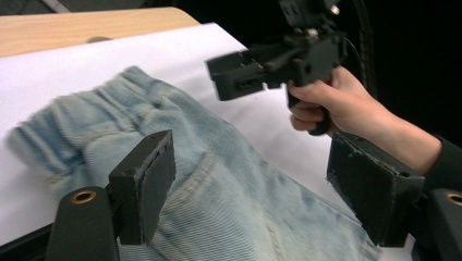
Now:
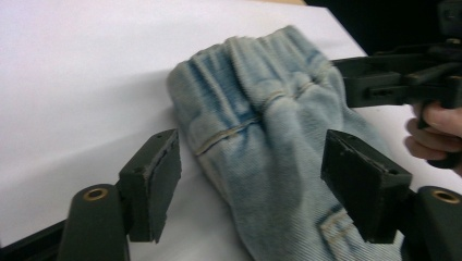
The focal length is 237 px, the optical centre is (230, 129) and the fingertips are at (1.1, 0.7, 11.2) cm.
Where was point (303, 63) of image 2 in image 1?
[143, 95]
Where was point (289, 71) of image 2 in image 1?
[127, 107]
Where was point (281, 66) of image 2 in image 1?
[117, 105]
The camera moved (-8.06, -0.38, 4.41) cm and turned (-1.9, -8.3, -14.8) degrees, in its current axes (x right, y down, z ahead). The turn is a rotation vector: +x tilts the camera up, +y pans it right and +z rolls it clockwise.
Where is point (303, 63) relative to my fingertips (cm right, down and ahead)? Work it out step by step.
In image 1: (143, 95)
Lens distortion: small
Without the rotation = (143, 95) rotated by (1.9, 8.3, 14.8) degrees = (191, 72)
Shift in x = 191 - 303 = -112 px
Pixels from centre = 191 - 230 = -39 px
Depth = (focal length * move right - pixels from centre * move ahead) / shift = (237 * (-8.06) - (-39) * 4.41) / (-112) = (-1910.22 - (-171.99)) / (-112) = -1738.23 / (-112) = 15.5 cm
Right of the camera = (x - centre x) * depth / focal length = (303 - 230) * 15.5 / 237 = 4.8 cm
Down from the camera = (y - centre y) * depth / focal length = (63 - 129) * 15.5 / 237 = -4.3 cm
Offset = (right, down, depth) - fingertips = (4.8, -4.3, 15.5) - (1.1, 0.7, 11.2) = (3.7, -5.0, 4.3) cm
Between the fingers? no
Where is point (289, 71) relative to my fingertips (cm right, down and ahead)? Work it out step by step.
In image 1: (127, 107)
Lens distortion: small
Without the rotation = (127, 107) rotated by (1.9, 8.3, 14.8) degrees = (174, 80)
Shift in x = 174 - 289 = -115 px
Pixels from centre = 174 - 230 = -56 px
Depth = (focal length * move right - pixels from centre * move ahead) / shift = (237 * (-8.06) - (-56) * 4.41) / (-115) = (-1910.22 - (-246.96)) / (-115) = -1663.26 / (-115) = 14.5 cm
Right of the camera = (x - centre x) * depth / focal length = (289 - 230) * 14.5 / 237 = 3.6 cm
Down from the camera = (y - centre y) * depth / focal length = (71 - 129) * 14.5 / 237 = -3.5 cm
Offset = (right, down, depth) - fingertips = (3.6, -3.5, 14.5) - (1.1, 0.7, 11.2) = (2.5, -4.2, 3.3) cm
Between the fingers? no
